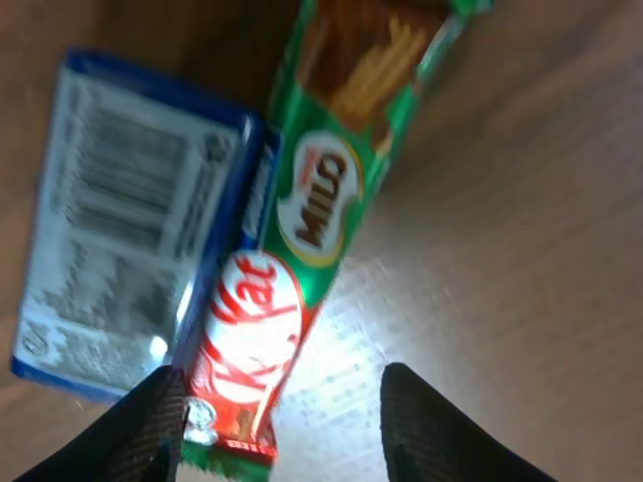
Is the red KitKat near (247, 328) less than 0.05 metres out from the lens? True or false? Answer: False
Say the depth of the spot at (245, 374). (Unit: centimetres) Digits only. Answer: 10.3
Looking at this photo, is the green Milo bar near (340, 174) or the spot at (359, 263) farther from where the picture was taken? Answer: spot at (359, 263)
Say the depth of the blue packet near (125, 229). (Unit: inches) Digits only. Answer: 3.4
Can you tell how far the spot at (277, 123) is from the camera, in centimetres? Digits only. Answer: 8.5
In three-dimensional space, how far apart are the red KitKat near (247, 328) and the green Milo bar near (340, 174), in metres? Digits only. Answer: 0.040
